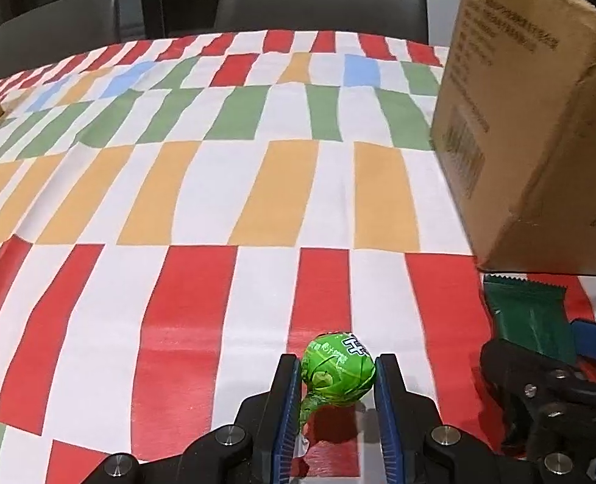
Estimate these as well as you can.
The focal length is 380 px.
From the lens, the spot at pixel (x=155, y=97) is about 34 cm away.
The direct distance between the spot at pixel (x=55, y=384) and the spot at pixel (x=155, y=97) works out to 29 cm.
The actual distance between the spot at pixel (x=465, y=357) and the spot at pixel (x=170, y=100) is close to 33 cm.
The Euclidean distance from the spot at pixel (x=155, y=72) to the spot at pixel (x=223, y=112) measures 17 cm.
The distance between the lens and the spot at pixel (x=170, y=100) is 33 cm.
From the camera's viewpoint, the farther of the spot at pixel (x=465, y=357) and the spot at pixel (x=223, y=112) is the spot at pixel (x=223, y=112).
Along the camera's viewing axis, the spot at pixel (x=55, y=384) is 14 cm out.
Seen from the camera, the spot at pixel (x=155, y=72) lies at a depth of 40 cm.
